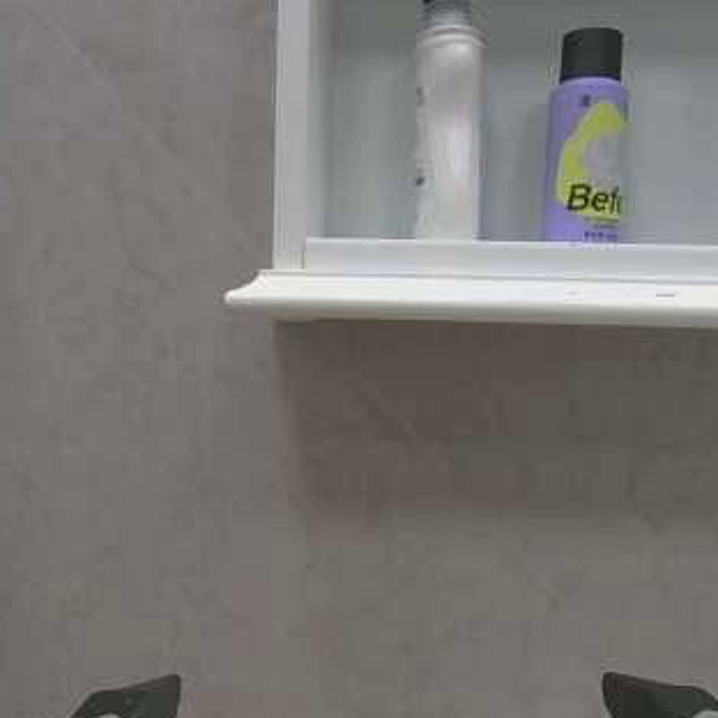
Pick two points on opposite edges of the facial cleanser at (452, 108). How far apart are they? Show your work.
Real size ≈ 3.6 cm
Edges: (418, 108), (482, 109)
Apparent size = √((482 - 418)² + (109 - 108)²) = 64 px
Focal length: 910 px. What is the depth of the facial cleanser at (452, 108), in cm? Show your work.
Distance from the camera = focal length · real size / apparent size = 910 · 3.6 / 64 = 51.2 cm
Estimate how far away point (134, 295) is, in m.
0.61
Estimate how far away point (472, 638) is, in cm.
60.7
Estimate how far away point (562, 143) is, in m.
0.51
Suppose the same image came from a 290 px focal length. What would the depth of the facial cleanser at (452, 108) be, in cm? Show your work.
Distance from the camera = focal length · real size / apparent size = 290 · 3.6 / 64 = 16.3 cm
